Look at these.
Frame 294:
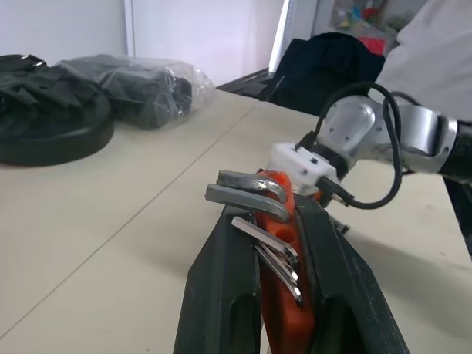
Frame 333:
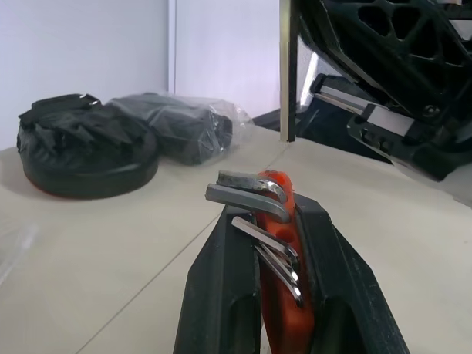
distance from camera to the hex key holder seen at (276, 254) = 2.6 inches.
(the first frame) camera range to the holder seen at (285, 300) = 2.4 inches.
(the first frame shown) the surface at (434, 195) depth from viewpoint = 19.5 inches.
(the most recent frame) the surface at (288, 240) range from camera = 2.8 inches.
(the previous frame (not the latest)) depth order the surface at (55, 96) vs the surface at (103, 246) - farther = The surface at (55, 96).
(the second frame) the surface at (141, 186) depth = 18.5 inches.
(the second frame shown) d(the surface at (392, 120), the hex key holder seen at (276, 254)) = 2.8 inches.
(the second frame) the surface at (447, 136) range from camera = 4.0 inches.
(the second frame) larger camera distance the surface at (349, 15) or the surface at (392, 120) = The surface at (392, 120).
